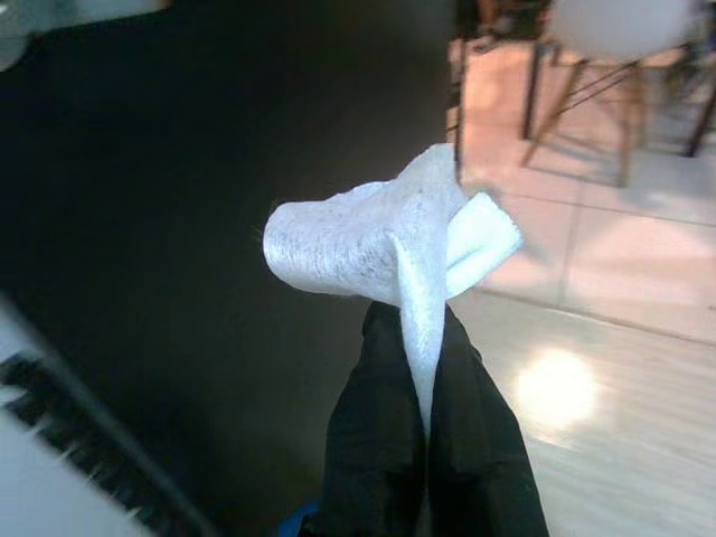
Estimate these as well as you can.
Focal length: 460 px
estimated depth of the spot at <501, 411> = 7.0 centimetres
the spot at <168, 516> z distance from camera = 59.5 centimetres
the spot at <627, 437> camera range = 88.9 centimetres
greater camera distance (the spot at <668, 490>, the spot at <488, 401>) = the spot at <668, 490>
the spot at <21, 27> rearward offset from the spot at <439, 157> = 13.6 centimetres
